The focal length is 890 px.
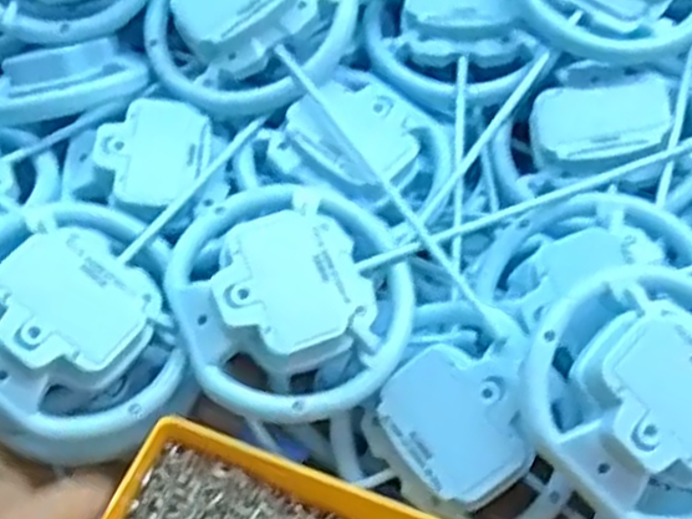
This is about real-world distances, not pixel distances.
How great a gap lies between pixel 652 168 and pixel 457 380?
6.02 inches

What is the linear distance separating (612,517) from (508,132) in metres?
0.207

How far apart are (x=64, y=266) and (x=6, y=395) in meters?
0.055

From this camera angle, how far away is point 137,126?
42.5 cm

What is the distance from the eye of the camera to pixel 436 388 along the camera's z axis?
36.3cm

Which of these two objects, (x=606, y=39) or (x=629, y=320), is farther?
(x=606, y=39)

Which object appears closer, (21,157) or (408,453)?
(408,453)

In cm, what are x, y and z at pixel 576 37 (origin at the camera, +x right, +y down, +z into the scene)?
(11.2, -10.8, 44.8)

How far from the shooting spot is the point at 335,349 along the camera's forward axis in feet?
1.186

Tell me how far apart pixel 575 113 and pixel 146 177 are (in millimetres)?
210

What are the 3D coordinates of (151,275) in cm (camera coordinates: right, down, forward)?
(-8.5, 0.7, 38.4)

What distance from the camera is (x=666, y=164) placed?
428mm

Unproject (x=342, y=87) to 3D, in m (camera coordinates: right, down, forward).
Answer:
(-0.002, -0.082, 0.435)

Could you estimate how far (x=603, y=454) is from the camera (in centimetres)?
33.2

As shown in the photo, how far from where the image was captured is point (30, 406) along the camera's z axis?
0.341 metres

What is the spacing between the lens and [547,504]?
1.173ft

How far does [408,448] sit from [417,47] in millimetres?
215

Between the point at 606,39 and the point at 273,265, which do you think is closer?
the point at 273,265

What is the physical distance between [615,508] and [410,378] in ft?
0.303

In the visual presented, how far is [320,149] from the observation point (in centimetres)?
41.7

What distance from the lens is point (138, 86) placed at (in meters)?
0.446
